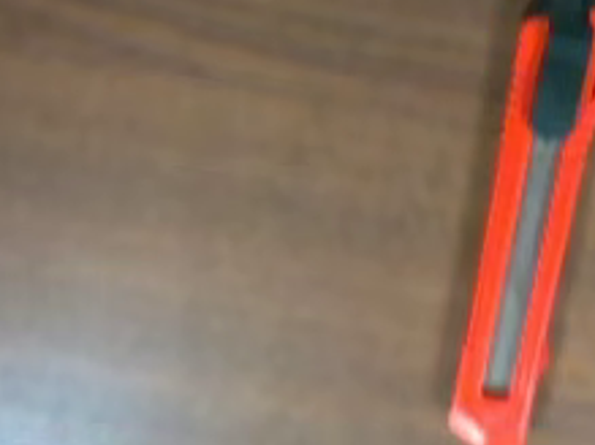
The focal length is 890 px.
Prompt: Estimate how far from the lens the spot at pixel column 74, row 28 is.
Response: about 284 mm

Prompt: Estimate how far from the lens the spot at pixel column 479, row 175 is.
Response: about 260 mm

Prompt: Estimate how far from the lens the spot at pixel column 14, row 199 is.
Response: about 295 mm

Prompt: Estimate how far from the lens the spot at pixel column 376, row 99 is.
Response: about 264 mm

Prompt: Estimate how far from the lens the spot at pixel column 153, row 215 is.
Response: about 285 mm

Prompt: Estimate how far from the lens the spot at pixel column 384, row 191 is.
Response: about 267 mm

